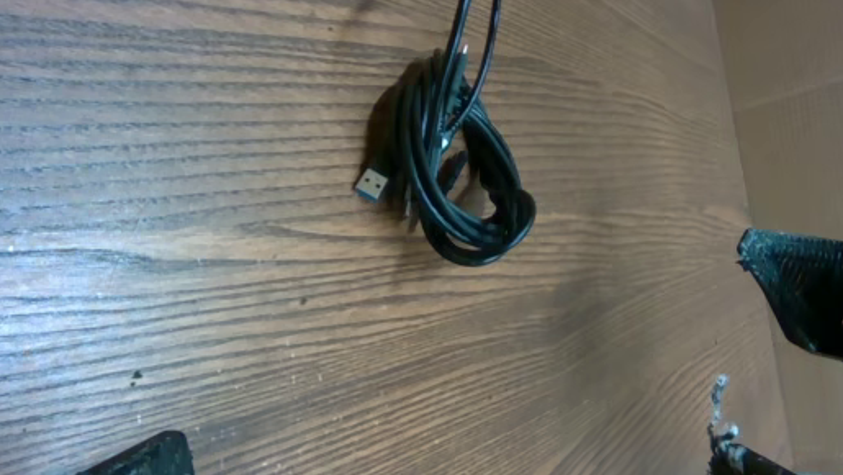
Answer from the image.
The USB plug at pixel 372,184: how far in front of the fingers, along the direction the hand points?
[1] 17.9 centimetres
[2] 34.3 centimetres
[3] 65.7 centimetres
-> 1
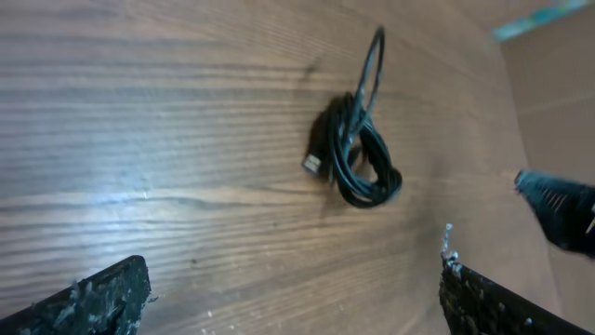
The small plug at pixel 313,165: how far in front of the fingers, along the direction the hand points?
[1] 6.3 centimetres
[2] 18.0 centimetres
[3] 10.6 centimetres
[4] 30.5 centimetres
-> 2
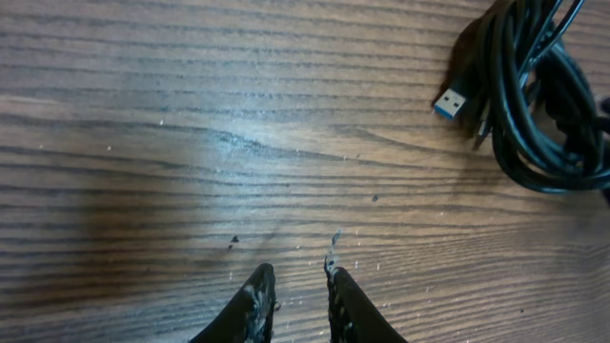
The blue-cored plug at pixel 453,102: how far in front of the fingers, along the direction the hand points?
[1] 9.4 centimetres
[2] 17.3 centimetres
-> 1
